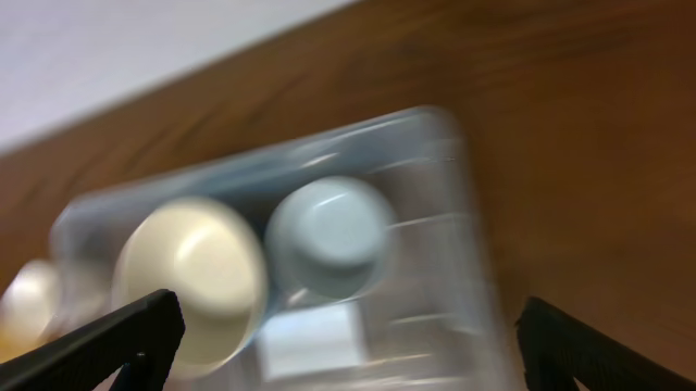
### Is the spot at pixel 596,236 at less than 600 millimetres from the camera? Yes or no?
Yes.

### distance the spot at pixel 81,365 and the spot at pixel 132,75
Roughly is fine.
541 millimetres.

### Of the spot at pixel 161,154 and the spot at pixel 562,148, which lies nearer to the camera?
The spot at pixel 562,148.

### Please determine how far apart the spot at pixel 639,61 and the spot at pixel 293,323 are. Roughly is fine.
462 millimetres.

